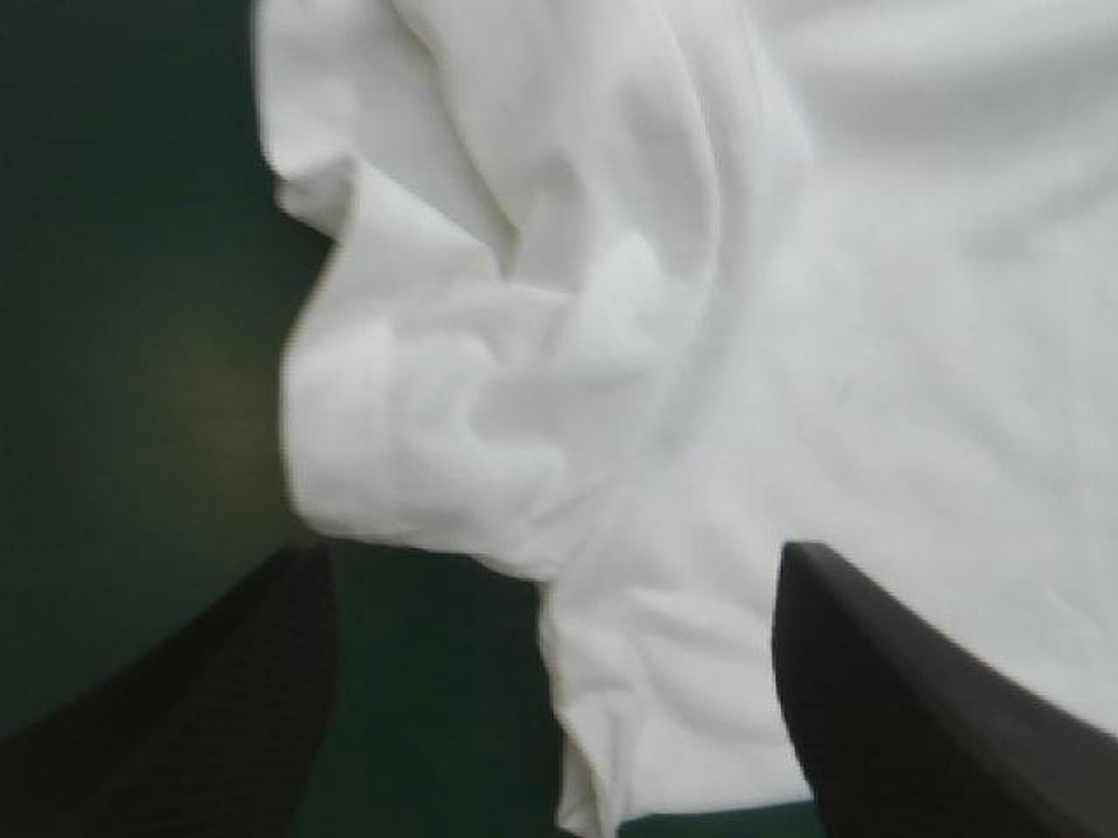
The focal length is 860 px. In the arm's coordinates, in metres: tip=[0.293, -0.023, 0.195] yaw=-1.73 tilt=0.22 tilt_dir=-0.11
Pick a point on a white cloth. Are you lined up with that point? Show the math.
White cloth: at (701, 283)
Spot straight below the gripper: (561, 438)
Error right in the image ~ 0.038 m
Error up in the image ~ 0.040 m
Image right, in the arm's axes = (cos(yaw), sin(yaw)) = (cos(-1.73), sin(-1.73)) = (-0.159, -0.987)
Image up, in the arm's axes = (-sin(yaw), cos(yaw)) = (0.987, -0.159)
Move = error right * image right + error up * image up = 0.038 * (-0.159, -0.987) + 0.040 * (0.987, -0.159) = (0.033, -0.044) m
Goal = tip + move = (0.293, -0.023) + (0.033, -0.044) = (0.326, -0.067) m
Length of the move = sqrt(0.033**2 + (-0.044)**2) = 0.055 m
Lined up (within 0.02 m)? 0.055 >= 0.02, so no
